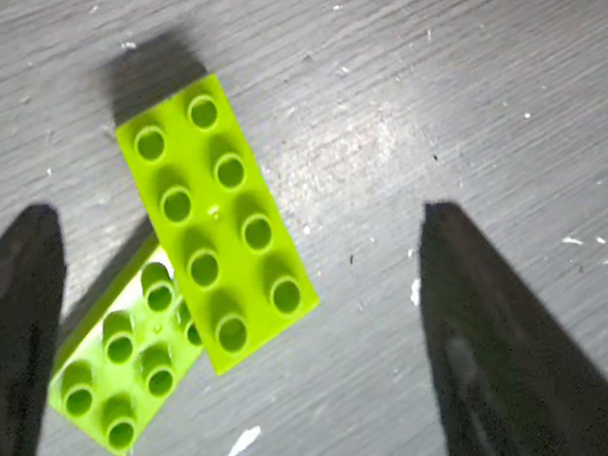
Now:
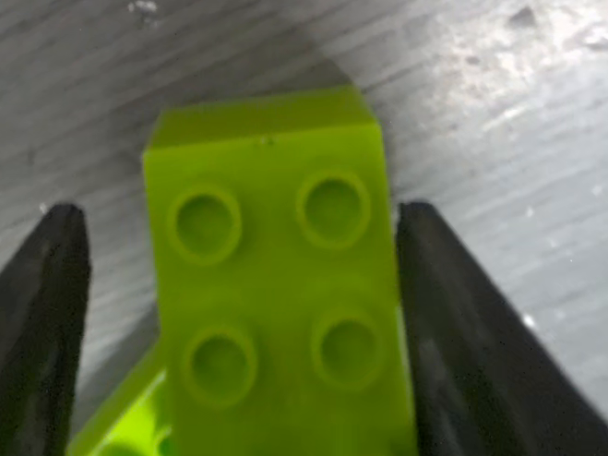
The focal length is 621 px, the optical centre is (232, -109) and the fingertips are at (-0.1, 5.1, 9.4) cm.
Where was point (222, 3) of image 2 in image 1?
[170, 45]
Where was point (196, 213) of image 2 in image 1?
[147, 142]
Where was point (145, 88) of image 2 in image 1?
[124, 93]
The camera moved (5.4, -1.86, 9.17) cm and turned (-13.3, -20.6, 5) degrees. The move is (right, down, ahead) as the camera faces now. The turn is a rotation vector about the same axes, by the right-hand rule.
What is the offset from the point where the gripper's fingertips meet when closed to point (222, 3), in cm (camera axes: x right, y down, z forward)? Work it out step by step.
In image 1: (170, 45)
Lens distortion: small
With the camera's turn undone = (170, 45) rotated by (13.3, 20.6, -5) degrees = (404, -106)
Parallax in x = 404 - 222 = 182 px
Pixels from centre = 404 - 232 = 172 px
Depth = (focal length * move right - pixels from centre * move ahead) / parallax = (621 * 5.4 - 172 * 9.17) / 182 = (3353.4 - 1577.24) / 182 = 1776.16 / 182 = 9.8 cm
Right of the camera: about -0.2 cm
Down from the camera: about 1.6 cm
From the fingertips = (right, down, depth) - fingertips = (-0.2, 1.6, 9.8) - (-0.1, 5.1, 9.4) = (-0.1, -3.5, 0.4) cm
Between the fingers? no
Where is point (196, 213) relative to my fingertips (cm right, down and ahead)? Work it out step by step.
In image 1: (147, 142)
Lens distortion: small
With the camera's turn undone = (147, 142) rotated by (13.3, 20.6, -5) degrees = (388, -15)
Parallax in y = -15 - 213 = -228 px
Pixels from centre = -15 - (-109) = 94 px
Depth = (focal length * move down - pixels from centre * move ahead) / parallax = (621 * (-1.86) - 94 * 9.17) / (-228) = (-1155.06 - 861.98) / (-228) = -2017.04 / (-228) = 8.8 cm
Right of the camera: about -0.5 cm
Down from the camera: about 4.3 cm
From the fingertips = (right, down, depth) - fingertips = (-0.5, 4.3, 8.8) - (-0.1, 5.1, 9.4) = (-0.4, -0.8, -0.6) cm
Between the fingers? yes
